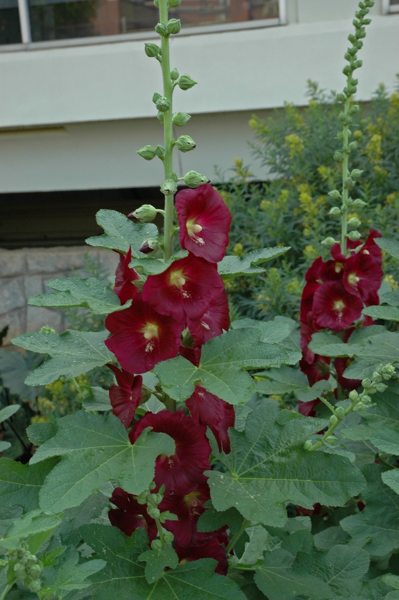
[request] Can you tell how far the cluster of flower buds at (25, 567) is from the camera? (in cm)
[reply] 95.0
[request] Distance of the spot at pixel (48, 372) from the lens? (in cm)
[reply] 112.8
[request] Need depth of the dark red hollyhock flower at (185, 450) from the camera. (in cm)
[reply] 111.2
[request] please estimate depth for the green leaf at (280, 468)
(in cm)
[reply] 110.6
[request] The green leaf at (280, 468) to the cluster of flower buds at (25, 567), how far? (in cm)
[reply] 33.1
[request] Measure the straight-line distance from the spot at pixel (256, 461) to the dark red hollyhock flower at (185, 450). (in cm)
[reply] 9.1
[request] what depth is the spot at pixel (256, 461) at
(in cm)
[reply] 112.9
